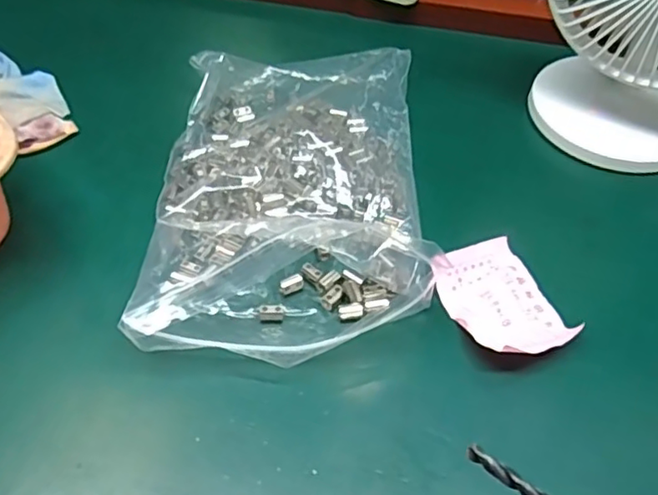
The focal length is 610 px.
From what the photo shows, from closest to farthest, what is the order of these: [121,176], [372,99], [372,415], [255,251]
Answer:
[372,415]
[255,251]
[121,176]
[372,99]

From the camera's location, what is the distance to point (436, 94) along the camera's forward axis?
52.6 cm

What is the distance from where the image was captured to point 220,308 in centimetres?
37.8

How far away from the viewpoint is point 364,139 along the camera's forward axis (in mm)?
478

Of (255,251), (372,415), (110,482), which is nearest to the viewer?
(110,482)

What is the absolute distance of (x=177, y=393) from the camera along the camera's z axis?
1.122 ft

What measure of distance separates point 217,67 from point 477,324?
0.945 feet

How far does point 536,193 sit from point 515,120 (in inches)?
2.97

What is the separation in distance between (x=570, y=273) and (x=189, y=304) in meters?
0.251

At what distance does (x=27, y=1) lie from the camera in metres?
0.660

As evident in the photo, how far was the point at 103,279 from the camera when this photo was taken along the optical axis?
0.389 metres

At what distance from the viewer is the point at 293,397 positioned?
0.343 m

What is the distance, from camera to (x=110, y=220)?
42.2 centimetres

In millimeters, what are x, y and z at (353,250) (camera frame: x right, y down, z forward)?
(16, 2, 398)

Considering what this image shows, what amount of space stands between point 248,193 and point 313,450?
17.9 centimetres

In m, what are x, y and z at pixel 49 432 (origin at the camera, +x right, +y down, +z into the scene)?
(-0.146, 0.097, 0.322)

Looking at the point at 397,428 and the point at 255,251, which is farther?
the point at 255,251

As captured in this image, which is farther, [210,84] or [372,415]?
[210,84]

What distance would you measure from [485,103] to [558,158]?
8.0 centimetres

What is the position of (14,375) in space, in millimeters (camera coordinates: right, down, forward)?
(-174, 71, 339)

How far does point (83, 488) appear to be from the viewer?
30.3 cm

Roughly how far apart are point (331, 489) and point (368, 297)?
0.384ft
